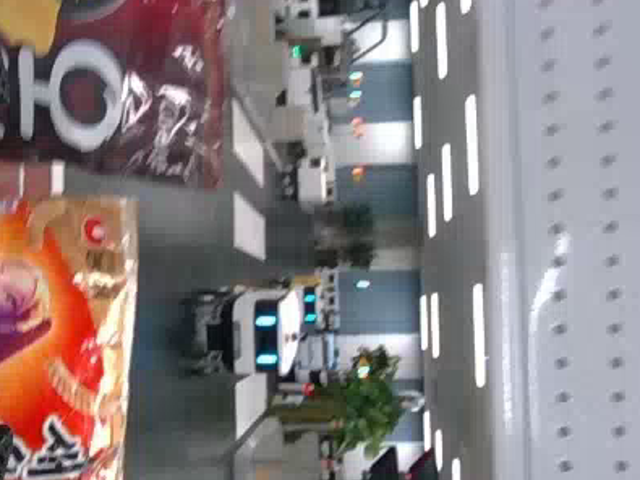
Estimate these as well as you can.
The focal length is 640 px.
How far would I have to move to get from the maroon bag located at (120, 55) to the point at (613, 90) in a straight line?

~9 inches

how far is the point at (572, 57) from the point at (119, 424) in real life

~11 inches

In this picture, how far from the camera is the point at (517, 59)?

~13 inches

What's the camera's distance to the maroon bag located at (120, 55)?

~12 inches

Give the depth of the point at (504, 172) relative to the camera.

~12 inches

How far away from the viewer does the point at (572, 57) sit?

~13 inches

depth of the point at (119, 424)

~12 inches

